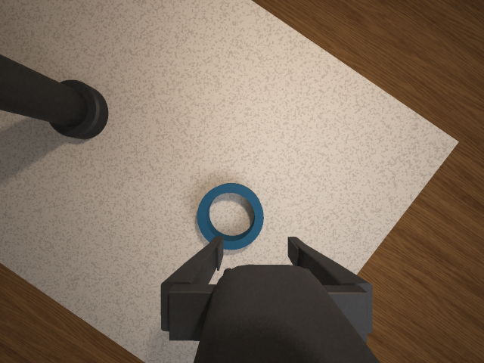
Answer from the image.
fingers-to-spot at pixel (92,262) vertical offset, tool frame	Down by 3.3 inches
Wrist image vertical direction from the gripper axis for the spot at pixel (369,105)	Up
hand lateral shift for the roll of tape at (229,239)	Left by 1.3 inches
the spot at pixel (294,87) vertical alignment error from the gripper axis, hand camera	Up by 8.3 inches
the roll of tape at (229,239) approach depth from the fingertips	4.5 inches
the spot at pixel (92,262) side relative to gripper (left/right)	Left
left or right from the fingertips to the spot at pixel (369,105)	Right
